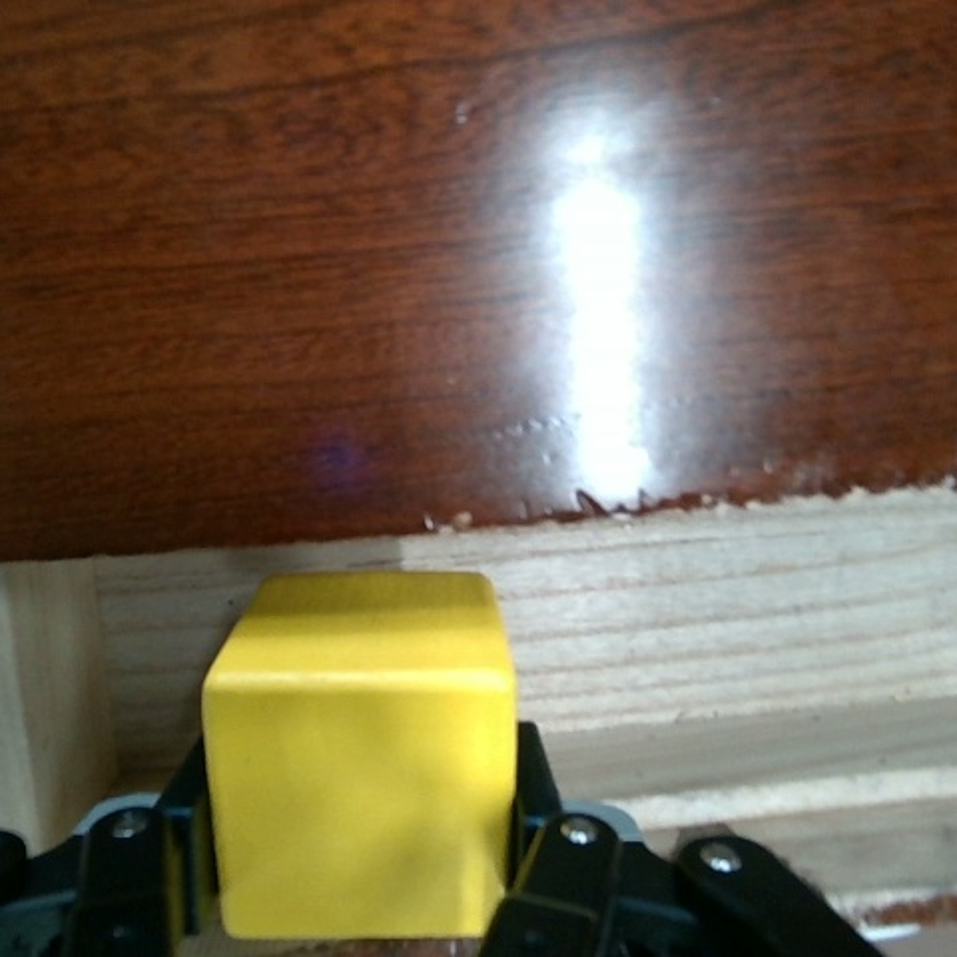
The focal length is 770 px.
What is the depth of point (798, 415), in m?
0.130
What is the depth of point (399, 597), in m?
0.154
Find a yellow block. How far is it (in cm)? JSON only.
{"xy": [359, 698], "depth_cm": 12.0}
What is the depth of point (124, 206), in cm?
12.1
